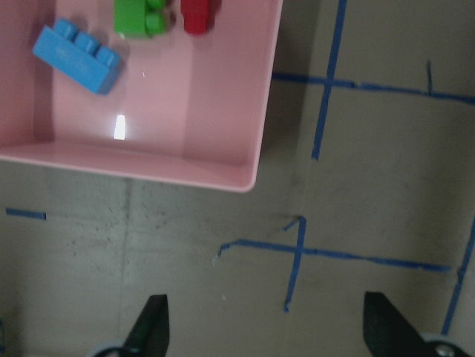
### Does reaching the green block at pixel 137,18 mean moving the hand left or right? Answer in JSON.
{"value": "left"}

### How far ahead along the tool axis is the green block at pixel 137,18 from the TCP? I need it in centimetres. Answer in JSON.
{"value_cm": 27}

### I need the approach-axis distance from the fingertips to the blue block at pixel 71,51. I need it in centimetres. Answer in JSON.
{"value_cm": 28}

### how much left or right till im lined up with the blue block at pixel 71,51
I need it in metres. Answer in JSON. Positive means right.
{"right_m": -0.22}

